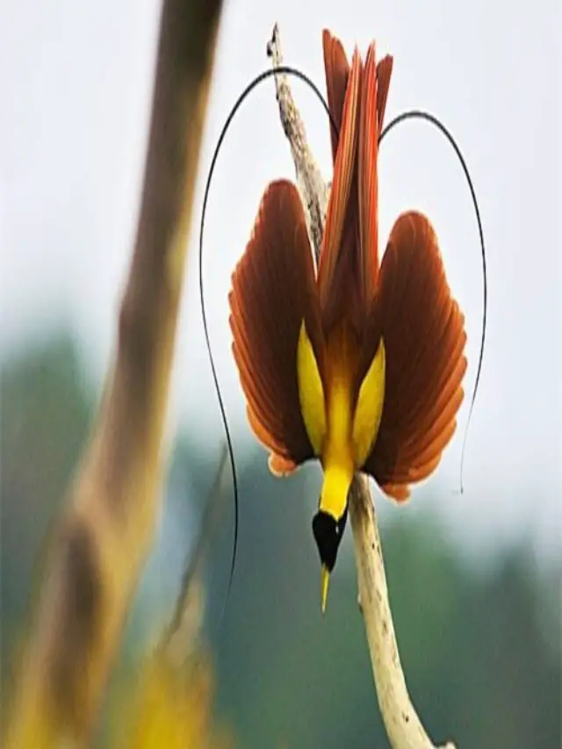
Q1. Is the bird seen at (347, 323) out past 200 cm from the camera? Reply YES or NO.
A1. NO

Q2. How much distance separates the camera from the spot at pixel (336, 482) (cm)?
A2. 97.6 cm

Q3. What's the camera depth reading for the spot at pixel (132, 377) (cm)?
A3. 96.9 cm

Q4. Is the spot at pixel (340, 562) in excess of 80 cm from the lens? Reply YES or NO.
A4. YES

Q5. please estimate depth for the spot at pixel (342, 250)
(Unit: cm)
A5. 98.6 cm

Q6. Find the real distance, not the image one, between the spot at pixel (336, 482) and the bird seen at (347, 323). (Unit: cm)
A6. 8.6 cm

